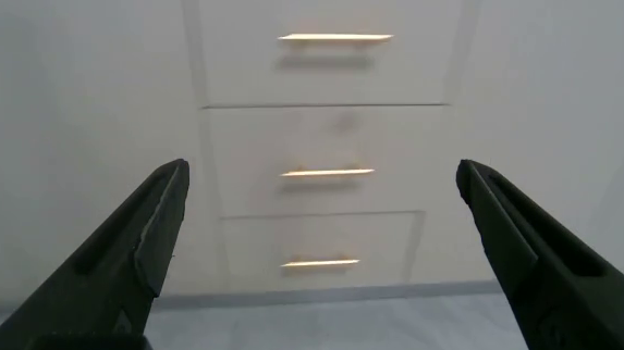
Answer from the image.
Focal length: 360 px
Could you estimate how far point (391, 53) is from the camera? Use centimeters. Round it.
about 56 cm
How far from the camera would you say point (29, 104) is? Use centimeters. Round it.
about 53 cm
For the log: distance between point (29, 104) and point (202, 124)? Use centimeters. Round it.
about 26 cm
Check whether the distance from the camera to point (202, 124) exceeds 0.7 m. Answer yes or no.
no
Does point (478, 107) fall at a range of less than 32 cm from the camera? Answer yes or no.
no
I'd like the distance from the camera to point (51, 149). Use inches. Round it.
about 22 in
